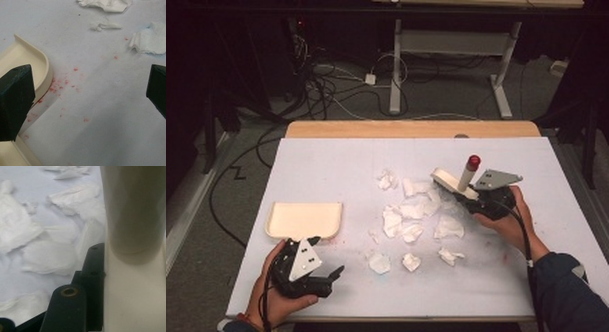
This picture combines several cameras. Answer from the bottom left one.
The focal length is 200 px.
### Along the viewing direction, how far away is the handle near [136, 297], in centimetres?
About 7.8 cm from the camera.

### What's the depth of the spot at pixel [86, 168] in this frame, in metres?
That's 0.259 m.

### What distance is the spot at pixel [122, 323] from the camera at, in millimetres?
About 73 mm from the camera.

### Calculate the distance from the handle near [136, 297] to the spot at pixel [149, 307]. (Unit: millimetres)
Somewhere around 7 mm.

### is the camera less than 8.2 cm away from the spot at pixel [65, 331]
yes

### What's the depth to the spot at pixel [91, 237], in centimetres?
Depth: 19.0 cm.

